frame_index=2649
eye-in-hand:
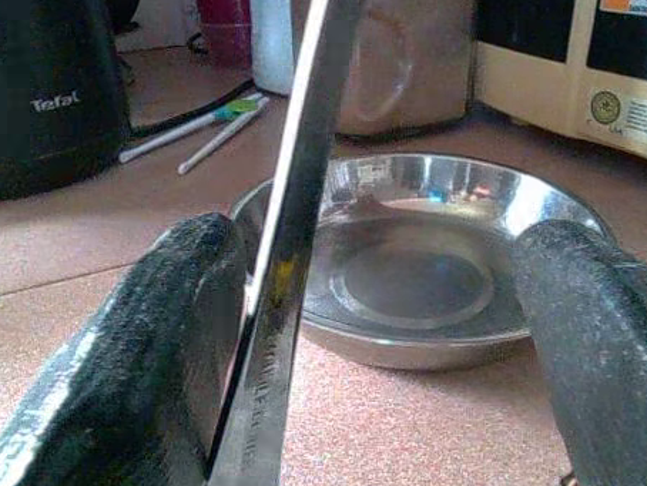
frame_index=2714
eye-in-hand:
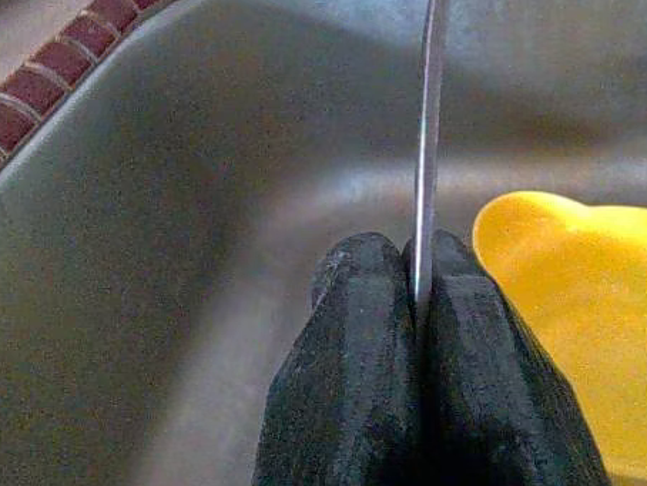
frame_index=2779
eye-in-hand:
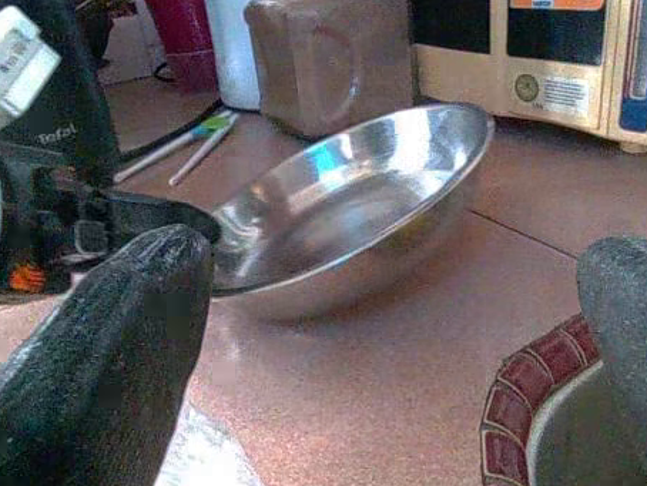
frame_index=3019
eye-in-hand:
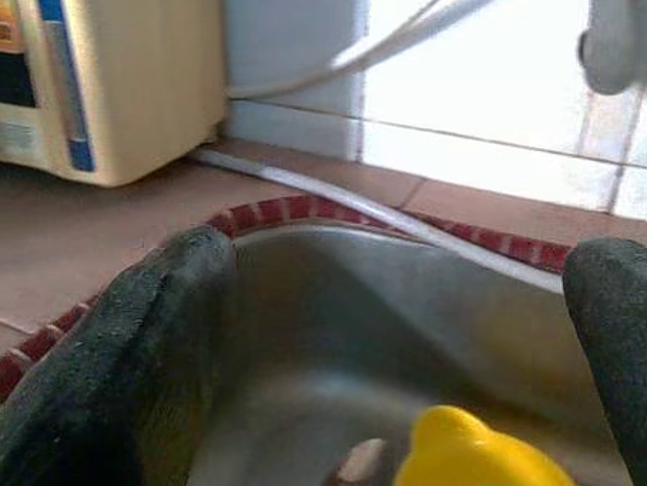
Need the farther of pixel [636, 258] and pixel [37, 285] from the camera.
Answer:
Pixel [37, 285]
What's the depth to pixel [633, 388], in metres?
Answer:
About 0.077 m
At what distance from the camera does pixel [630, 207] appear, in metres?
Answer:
About 0.382 m
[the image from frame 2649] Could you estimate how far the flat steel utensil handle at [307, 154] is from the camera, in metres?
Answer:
About 0.082 m
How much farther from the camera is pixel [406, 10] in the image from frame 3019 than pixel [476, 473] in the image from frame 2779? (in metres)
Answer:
0.208 m
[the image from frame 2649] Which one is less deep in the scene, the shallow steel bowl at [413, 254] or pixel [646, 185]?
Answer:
The shallow steel bowl at [413, 254]
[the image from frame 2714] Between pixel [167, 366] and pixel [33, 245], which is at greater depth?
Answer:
Pixel [167, 366]
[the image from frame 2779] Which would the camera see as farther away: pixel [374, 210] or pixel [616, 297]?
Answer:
Pixel [374, 210]
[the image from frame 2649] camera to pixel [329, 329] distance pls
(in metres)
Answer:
About 0.184 m
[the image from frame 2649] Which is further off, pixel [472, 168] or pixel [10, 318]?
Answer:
Pixel [472, 168]
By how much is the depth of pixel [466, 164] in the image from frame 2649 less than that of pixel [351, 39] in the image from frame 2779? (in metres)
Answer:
0.125 m
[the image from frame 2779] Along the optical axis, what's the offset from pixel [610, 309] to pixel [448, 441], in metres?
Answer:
About 0.103 m
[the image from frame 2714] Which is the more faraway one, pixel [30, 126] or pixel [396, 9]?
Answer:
Pixel [396, 9]
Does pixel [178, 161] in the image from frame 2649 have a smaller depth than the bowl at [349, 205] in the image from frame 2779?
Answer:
No
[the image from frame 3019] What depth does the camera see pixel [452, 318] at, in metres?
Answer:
About 0.373 m
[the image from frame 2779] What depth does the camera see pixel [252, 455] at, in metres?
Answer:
About 0.197 m
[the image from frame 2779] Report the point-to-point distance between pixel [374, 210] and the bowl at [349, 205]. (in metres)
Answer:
About 0.017 m
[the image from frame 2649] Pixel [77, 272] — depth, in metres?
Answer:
About 0.276 m
